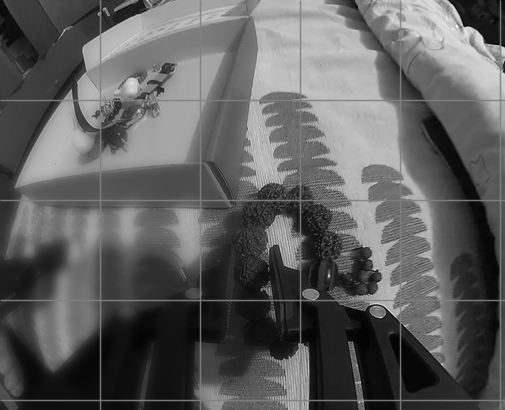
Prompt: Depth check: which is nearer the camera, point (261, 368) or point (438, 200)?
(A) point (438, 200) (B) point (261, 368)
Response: B

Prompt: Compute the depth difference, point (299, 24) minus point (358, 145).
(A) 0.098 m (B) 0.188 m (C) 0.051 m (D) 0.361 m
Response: A

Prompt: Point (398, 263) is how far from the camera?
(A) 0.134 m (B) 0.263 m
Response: A

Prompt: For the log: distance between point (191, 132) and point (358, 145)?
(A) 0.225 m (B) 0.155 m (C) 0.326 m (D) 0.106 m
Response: B

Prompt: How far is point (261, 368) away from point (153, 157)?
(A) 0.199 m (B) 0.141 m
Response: A

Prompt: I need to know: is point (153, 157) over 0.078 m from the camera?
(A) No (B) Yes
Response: B

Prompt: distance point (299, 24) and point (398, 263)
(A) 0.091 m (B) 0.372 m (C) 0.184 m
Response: B

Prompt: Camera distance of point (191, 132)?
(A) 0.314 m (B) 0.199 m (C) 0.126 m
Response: B

